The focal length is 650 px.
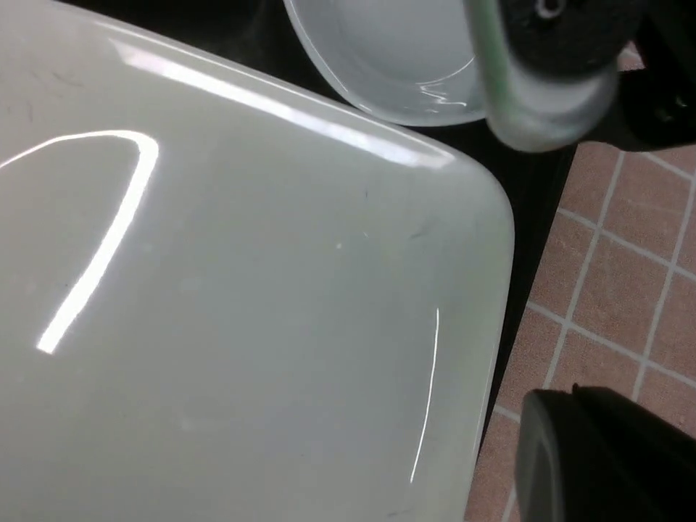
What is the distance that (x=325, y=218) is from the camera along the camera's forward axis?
0.27 m

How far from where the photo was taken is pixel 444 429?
0.26 metres

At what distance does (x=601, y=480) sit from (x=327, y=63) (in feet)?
0.69

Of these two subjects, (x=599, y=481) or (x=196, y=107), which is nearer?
(x=599, y=481)

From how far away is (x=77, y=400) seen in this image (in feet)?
0.76

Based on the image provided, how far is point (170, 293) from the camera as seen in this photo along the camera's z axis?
0.25 m

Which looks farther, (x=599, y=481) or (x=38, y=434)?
(x=38, y=434)

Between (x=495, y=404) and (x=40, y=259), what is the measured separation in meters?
0.19

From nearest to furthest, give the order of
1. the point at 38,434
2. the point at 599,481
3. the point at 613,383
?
1. the point at 599,481
2. the point at 38,434
3. the point at 613,383

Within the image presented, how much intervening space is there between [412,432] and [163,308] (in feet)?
0.35

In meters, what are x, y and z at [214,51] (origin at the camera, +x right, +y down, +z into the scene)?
(-0.056, -0.089, 0.278)

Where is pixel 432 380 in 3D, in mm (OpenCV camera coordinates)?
(33, 48, 261)

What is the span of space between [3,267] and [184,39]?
118mm

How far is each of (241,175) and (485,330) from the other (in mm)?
115

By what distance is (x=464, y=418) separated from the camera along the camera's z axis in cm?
25.9

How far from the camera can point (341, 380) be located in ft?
0.83

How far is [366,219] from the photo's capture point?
0.886ft

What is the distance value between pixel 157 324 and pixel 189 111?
0.09m

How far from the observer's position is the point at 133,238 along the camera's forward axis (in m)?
0.25

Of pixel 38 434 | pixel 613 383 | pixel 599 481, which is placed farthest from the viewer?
pixel 613 383

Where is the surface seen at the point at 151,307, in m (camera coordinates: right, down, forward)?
(-0.074, 0.018, 0.244)

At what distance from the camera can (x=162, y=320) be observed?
244 mm

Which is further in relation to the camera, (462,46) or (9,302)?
(462,46)
